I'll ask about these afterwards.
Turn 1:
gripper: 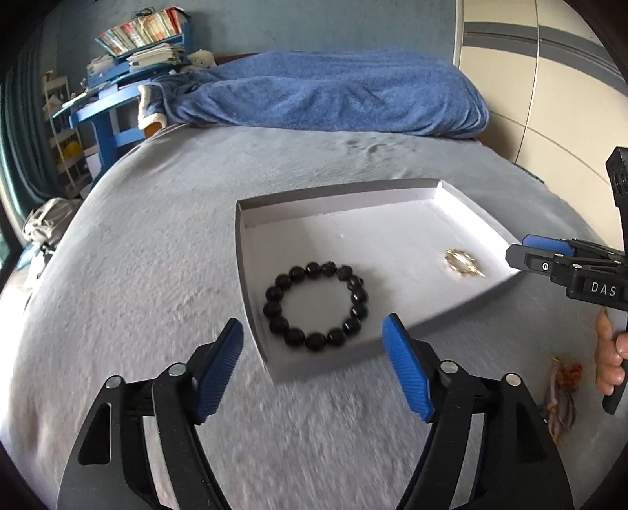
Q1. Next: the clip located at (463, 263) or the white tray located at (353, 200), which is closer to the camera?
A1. the clip

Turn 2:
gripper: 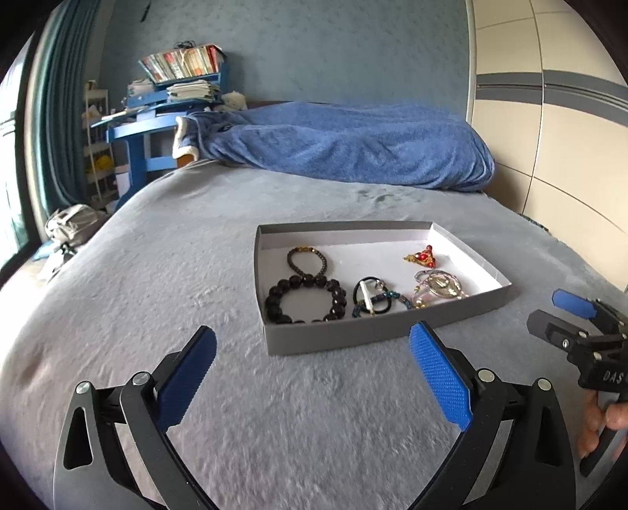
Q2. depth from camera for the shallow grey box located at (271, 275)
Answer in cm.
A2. Maybe 27.9 centimeters.

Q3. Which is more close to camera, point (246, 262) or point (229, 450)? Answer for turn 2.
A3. Point (229, 450) is closer to the camera.

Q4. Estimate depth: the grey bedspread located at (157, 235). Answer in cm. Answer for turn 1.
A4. It's about 25.5 centimeters away.

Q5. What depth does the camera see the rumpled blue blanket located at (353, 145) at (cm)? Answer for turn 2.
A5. 85.7 centimeters or so.

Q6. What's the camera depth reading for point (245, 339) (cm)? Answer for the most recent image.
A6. Its depth is about 19.5 centimeters.

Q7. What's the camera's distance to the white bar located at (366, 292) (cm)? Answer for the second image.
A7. Somewhere near 25.1 centimeters.

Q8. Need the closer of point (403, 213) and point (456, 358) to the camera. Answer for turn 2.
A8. Point (456, 358).

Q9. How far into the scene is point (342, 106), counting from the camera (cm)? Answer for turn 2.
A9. Point (342, 106) sits about 105.4 centimeters away.

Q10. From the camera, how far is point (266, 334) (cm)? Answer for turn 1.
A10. 16.5 centimeters, roughly.

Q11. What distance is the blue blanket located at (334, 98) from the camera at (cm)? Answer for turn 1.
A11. It's roughly 70.3 centimeters from the lens.

